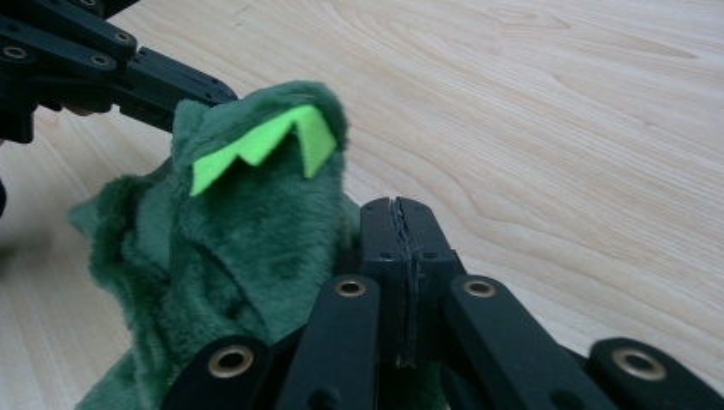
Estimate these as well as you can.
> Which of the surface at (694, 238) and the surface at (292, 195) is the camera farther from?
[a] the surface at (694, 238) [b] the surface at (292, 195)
[a]
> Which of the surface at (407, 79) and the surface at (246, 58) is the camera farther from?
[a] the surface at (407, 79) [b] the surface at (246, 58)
[b]
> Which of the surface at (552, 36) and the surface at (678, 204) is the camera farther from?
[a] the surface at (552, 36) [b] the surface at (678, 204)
[a]
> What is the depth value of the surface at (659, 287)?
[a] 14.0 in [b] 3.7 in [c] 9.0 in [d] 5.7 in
[d]
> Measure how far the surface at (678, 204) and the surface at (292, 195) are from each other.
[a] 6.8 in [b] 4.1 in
[a]
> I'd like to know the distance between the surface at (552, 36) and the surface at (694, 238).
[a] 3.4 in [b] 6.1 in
[b]
